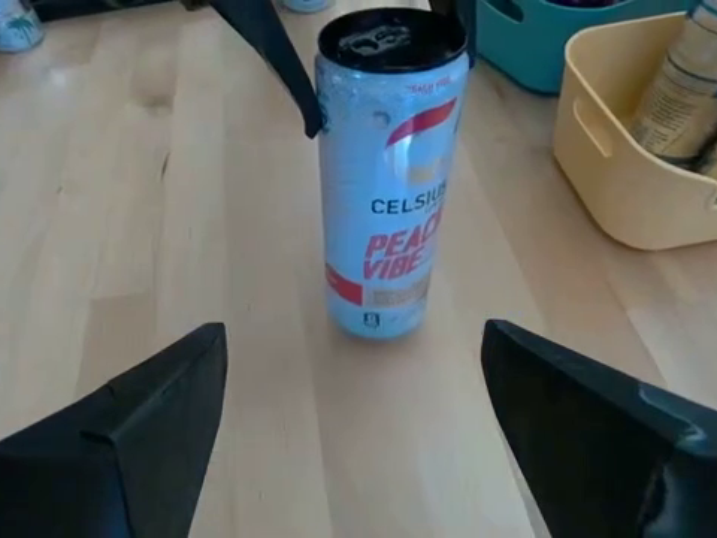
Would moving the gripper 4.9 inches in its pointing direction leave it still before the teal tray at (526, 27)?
yep
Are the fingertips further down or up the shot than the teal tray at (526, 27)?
down
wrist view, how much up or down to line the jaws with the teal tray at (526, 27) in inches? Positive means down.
-3.8
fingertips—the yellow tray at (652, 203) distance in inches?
9.6
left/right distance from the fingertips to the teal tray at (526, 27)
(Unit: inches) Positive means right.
5.9
